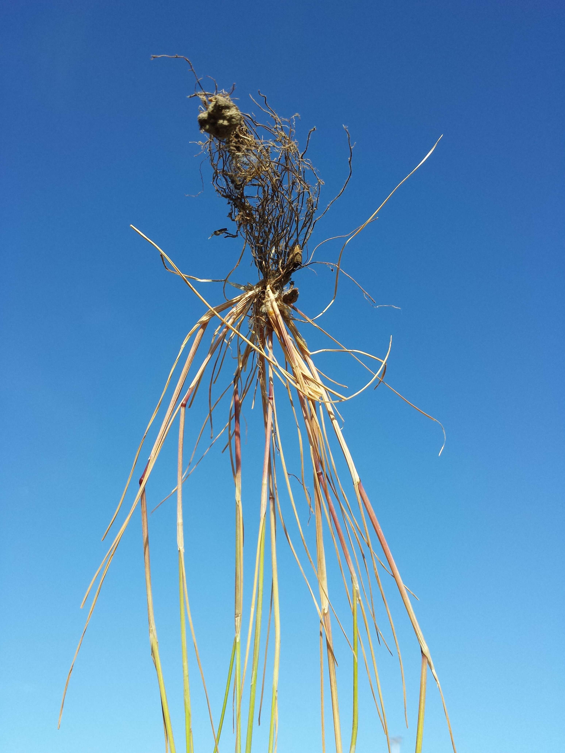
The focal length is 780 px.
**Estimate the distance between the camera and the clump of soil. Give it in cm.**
37.8 cm

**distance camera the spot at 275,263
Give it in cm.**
39.0 cm

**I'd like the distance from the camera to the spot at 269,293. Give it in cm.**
38.2 cm

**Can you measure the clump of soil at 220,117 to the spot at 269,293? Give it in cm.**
8.8 cm

